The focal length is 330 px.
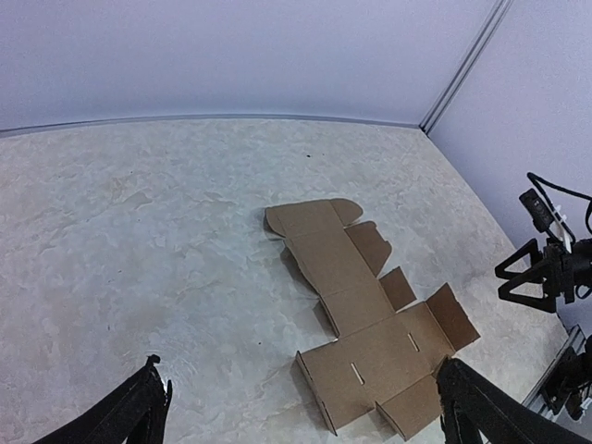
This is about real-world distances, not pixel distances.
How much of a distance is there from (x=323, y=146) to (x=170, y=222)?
1.173 feet

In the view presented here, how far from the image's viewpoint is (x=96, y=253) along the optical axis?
353 mm

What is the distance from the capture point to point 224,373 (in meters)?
0.321

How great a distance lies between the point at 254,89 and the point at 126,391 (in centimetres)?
63.2

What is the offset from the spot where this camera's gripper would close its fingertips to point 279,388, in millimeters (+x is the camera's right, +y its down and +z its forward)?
(-20, 133, 235)

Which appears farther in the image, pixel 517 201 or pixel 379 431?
pixel 517 201

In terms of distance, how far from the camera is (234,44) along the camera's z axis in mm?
520

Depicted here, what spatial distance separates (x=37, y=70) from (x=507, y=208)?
107.5 centimetres

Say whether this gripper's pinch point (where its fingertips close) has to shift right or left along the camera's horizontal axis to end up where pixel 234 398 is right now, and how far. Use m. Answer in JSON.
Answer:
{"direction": "left", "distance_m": 0.067}

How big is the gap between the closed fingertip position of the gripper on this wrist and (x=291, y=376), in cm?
27.7

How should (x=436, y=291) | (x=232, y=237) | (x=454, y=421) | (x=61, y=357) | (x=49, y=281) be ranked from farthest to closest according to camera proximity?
(x=436, y=291), (x=232, y=237), (x=49, y=281), (x=61, y=357), (x=454, y=421)

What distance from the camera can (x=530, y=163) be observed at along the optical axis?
2.208ft

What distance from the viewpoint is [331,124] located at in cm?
72.3

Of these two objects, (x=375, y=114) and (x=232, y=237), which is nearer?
(x=232, y=237)

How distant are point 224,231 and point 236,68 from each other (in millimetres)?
326

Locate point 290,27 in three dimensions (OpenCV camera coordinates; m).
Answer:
(-0.012, -0.362, 0.532)

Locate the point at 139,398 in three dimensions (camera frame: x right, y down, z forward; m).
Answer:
(-0.045, 0.050, 0.077)

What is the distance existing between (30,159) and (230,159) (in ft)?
1.136

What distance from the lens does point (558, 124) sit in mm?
585

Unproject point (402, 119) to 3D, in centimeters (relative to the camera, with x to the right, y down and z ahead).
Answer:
(30.7, -29.9, 88.6)

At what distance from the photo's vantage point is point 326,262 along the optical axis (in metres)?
0.466

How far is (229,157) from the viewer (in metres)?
0.539

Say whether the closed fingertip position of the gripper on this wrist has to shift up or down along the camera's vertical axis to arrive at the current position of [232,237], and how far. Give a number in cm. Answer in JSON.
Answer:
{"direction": "up", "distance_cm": 3.1}

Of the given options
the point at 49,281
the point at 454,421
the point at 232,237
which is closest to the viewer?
the point at 454,421

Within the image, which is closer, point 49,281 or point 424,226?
point 49,281

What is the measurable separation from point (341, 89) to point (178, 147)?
40.3cm

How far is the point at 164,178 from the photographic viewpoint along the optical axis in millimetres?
465
